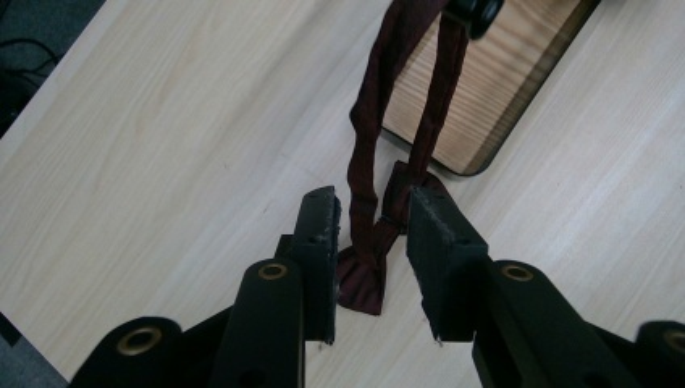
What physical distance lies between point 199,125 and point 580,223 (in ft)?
1.045

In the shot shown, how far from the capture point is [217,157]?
30.2 centimetres

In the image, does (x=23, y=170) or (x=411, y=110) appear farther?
(x=23, y=170)

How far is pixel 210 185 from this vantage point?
0.300 meters

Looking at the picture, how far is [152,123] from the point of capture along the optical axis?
1.030 feet

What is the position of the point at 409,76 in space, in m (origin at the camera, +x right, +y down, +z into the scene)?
(0.055, -0.092, 0.277)

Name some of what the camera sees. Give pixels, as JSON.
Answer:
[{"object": "bow tie", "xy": [364, 274]}]

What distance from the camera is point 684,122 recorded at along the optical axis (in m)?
0.258

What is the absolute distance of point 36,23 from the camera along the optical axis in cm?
125.5

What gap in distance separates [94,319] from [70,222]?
0.090 m

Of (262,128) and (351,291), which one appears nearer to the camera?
(351,291)

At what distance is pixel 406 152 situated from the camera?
0.280 m

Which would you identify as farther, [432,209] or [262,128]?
[262,128]

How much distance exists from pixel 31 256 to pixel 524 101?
0.444 metres

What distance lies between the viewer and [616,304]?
25.0cm

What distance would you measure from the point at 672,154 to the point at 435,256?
0.937 ft

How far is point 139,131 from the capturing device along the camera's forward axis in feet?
1.033

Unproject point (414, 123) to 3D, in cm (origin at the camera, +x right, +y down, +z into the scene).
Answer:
(5.7, -5.4, 27.3)
